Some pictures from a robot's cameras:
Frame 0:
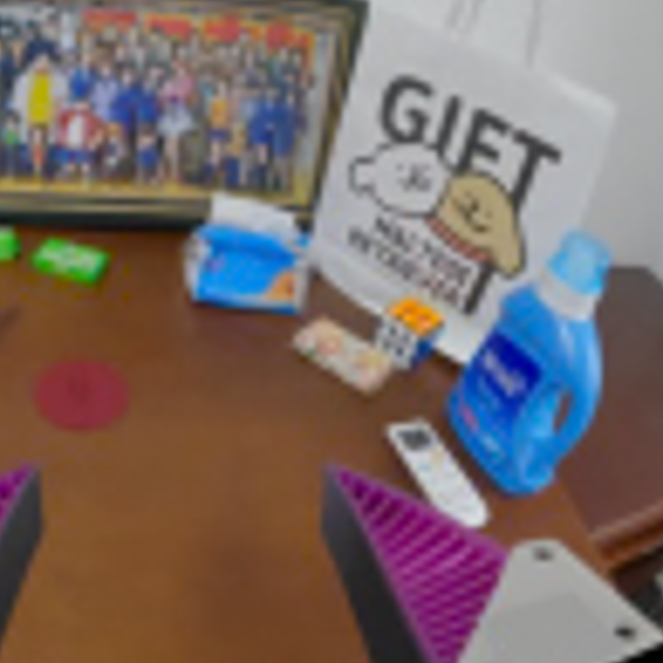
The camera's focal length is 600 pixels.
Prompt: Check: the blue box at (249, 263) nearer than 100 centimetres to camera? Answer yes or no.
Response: Yes.

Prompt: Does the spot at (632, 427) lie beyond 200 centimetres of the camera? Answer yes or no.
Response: No.

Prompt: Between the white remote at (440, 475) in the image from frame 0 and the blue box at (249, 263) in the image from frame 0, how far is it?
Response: 32 centimetres.

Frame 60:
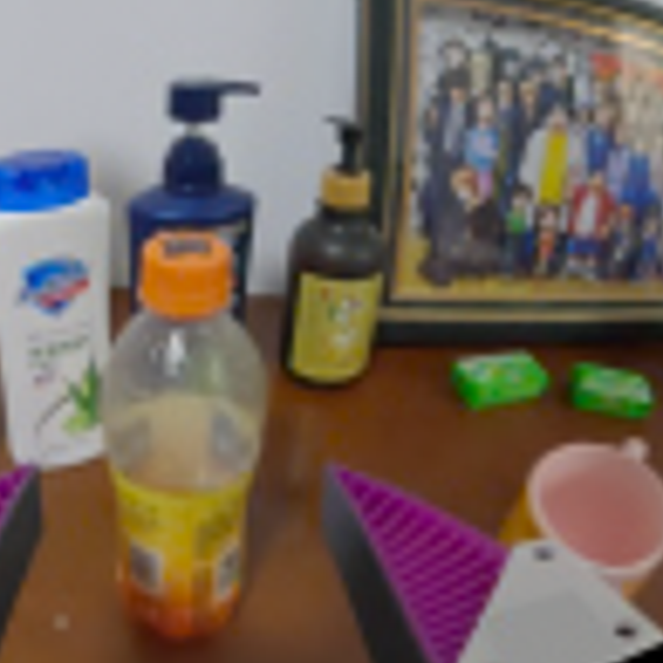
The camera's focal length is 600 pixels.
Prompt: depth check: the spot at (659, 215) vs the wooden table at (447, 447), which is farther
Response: The spot at (659, 215).

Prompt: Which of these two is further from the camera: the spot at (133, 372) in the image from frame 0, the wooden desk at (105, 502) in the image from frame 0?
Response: The spot at (133, 372) in the image from frame 0.

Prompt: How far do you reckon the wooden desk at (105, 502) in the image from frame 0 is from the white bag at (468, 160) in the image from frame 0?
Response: 49 centimetres.

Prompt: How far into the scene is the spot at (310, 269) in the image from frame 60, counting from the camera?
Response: 43 centimetres.

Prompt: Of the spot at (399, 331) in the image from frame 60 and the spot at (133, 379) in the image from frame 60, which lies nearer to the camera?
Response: The spot at (133, 379) in the image from frame 60.

